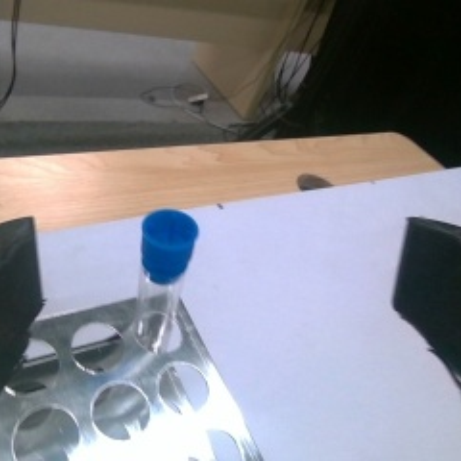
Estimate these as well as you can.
**How long is the blue cap, in millimetres?**
22 millimetres.

**Looking at the picture, what's the actual width of the blue cap, in millimetres?**
14 millimetres.

